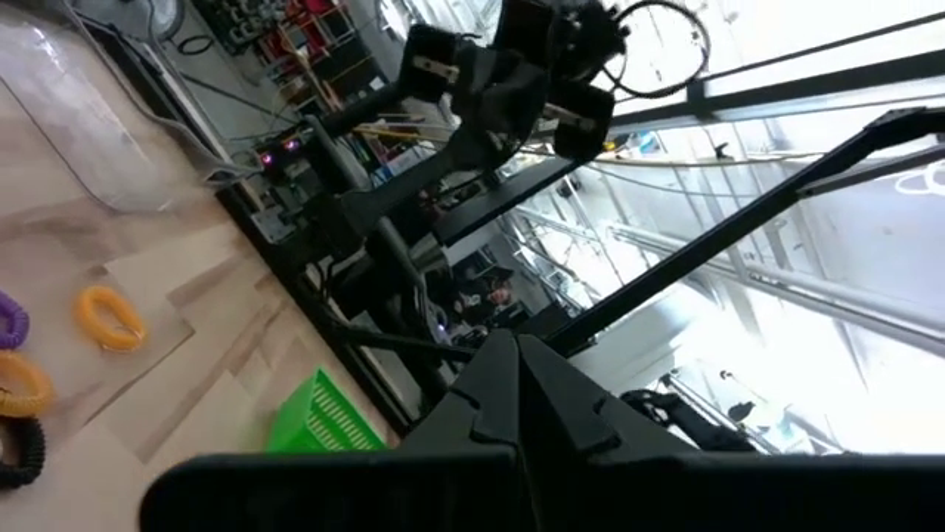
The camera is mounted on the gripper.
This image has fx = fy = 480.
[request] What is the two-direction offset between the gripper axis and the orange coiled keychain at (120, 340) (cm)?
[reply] left by 23.1 cm / down by 8.5 cm
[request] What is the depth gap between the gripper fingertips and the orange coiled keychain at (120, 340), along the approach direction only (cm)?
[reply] ~16.3 cm
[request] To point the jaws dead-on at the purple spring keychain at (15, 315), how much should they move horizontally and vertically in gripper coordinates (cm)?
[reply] left by 24.8 cm / down by 5.0 cm
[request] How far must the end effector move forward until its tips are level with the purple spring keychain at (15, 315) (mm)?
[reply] ~124 mm
